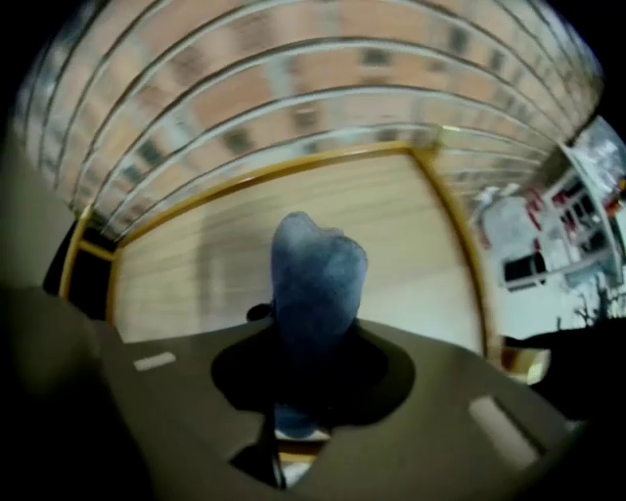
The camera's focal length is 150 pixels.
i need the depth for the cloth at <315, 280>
73 millimetres
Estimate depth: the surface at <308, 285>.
73 millimetres
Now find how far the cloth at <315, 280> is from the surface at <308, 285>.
4 millimetres
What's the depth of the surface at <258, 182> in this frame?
137 millimetres
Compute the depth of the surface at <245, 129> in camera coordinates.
144 millimetres
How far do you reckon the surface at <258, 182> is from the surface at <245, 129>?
85 millimetres
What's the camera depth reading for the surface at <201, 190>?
204 millimetres
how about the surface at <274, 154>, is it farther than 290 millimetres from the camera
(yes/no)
No
